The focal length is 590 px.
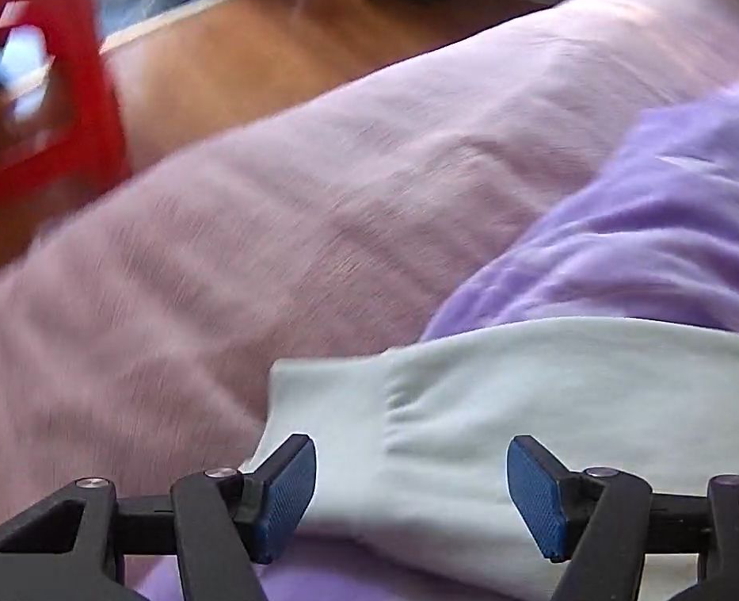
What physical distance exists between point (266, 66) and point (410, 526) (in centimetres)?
102.5

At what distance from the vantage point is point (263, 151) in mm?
360

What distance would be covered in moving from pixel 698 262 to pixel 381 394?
6.74 inches

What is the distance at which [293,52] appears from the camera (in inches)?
43.05

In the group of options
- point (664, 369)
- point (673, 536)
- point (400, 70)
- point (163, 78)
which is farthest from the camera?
point (163, 78)

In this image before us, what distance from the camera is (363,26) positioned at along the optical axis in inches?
46.91

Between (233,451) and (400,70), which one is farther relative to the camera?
(400,70)

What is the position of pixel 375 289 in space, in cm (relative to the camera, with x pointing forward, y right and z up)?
(30.9, 0.3, 0.6)

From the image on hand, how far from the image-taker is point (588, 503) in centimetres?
9.3

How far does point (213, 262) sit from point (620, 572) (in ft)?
0.882

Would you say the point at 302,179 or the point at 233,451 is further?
the point at 302,179

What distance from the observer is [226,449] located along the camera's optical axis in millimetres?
252

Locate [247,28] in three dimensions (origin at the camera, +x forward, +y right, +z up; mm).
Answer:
(1099, -257, 555)

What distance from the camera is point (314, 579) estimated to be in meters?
0.212

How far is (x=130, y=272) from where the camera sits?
0.295 m

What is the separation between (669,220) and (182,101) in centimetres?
89.8

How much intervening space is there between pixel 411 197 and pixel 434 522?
20.7 cm

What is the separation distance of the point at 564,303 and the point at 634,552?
20.1cm

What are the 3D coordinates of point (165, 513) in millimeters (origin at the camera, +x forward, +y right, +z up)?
(90, -35, -35)

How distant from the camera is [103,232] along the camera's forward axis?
307 mm

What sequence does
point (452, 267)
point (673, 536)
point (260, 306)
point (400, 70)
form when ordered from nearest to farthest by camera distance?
point (673, 536), point (260, 306), point (452, 267), point (400, 70)

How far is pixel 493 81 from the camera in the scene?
1.502 feet

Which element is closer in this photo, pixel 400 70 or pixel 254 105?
pixel 400 70
